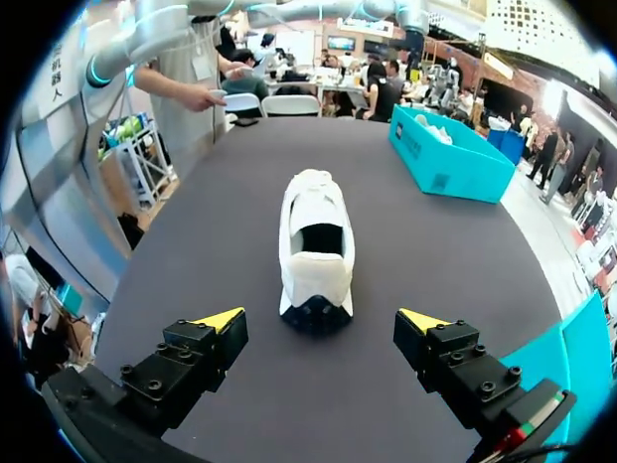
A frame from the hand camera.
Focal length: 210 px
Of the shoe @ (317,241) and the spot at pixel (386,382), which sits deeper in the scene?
the shoe @ (317,241)
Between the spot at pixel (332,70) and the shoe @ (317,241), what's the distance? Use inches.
132.7 inches
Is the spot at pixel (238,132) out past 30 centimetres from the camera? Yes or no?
yes
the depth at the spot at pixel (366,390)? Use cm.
18.5 centimetres
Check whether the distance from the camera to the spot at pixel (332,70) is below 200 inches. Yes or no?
yes
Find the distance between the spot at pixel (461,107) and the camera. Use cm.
293.7 centimetres
